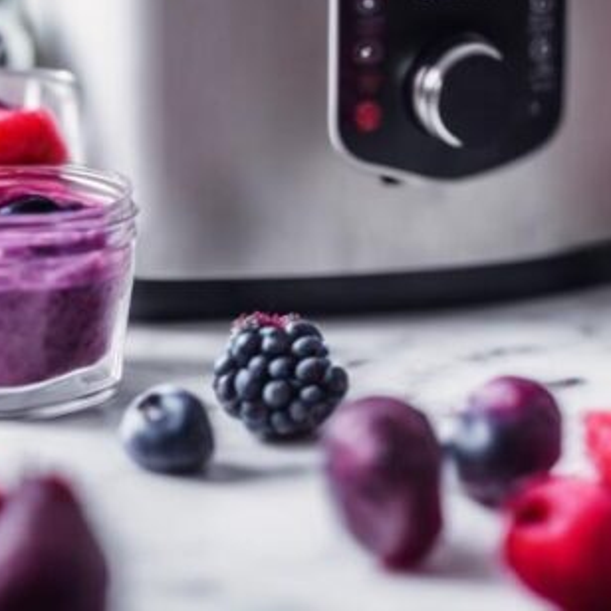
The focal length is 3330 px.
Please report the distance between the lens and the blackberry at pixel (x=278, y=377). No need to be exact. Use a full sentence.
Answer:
The camera is separated from the blackberry at pixel (x=278, y=377) by 65 cm.
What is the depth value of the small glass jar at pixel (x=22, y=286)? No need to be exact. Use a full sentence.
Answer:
Relative to the camera, the small glass jar at pixel (x=22, y=286) sits at a depth of 65 cm.
